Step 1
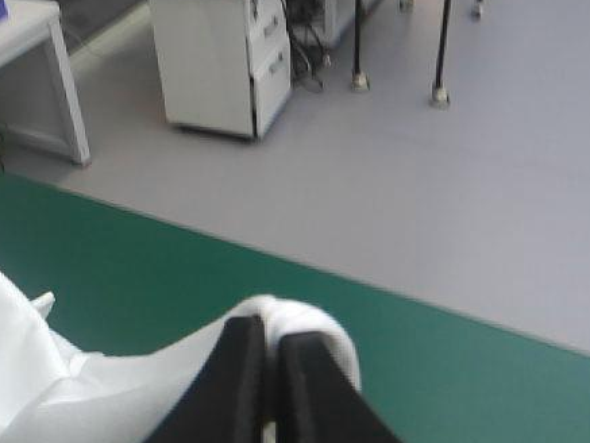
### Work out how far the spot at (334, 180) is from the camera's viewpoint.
2.50 m.

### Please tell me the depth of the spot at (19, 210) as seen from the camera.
Close to 1.01 m.

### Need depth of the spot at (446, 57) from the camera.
Close to 3.22 m.

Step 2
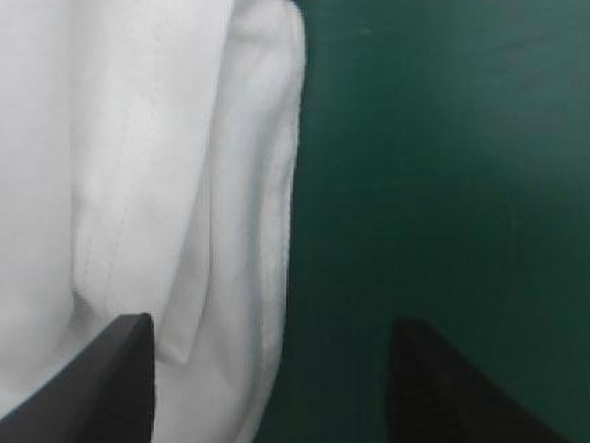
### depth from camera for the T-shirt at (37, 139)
Depth: 0.13 m.

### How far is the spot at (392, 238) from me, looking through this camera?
About 0.15 m.

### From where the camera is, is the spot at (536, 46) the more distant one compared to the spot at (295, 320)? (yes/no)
no

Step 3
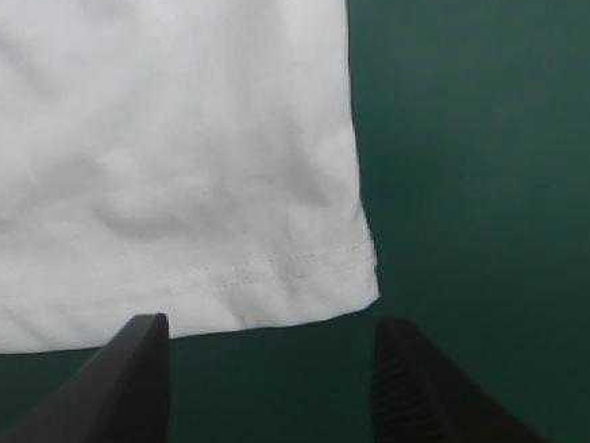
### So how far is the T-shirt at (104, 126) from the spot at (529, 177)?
Around 0.13 m, point to point.

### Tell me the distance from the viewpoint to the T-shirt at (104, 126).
It's 0.20 m away.

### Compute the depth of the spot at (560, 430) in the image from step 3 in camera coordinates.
Close to 0.23 m.

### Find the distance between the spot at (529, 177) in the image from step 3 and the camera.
0.21 m from the camera.

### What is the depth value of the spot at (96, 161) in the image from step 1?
That's 2.63 m.

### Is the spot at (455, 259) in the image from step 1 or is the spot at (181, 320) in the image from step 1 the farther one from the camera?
The spot at (455, 259) in the image from step 1 is further.

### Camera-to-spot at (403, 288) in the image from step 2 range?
I'd estimate 0.15 m.

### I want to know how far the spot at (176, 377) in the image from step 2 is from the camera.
That's 0.15 m.

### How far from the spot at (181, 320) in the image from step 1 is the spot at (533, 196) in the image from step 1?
Close to 1.86 m.

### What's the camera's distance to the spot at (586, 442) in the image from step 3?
Its depth is about 0.23 m.

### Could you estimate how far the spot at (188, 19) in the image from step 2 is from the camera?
Around 0.13 m.

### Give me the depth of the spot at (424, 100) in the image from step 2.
The camera is 0.14 m from the spot at (424, 100) in the image from step 2.

